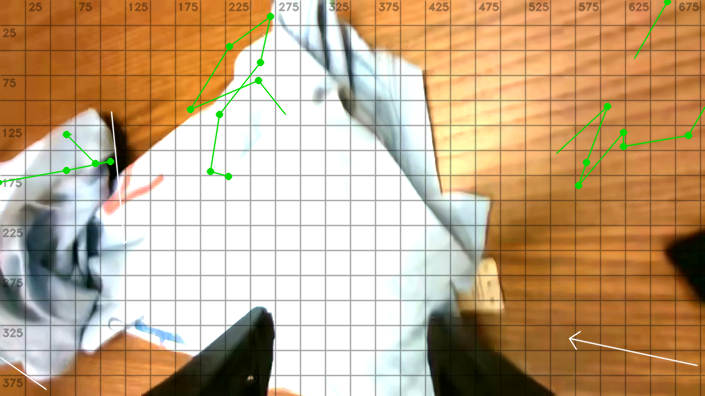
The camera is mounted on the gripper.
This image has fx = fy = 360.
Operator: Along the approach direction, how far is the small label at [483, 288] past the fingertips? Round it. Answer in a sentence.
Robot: I'd say 8 cm.
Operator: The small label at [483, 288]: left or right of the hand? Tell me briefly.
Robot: right
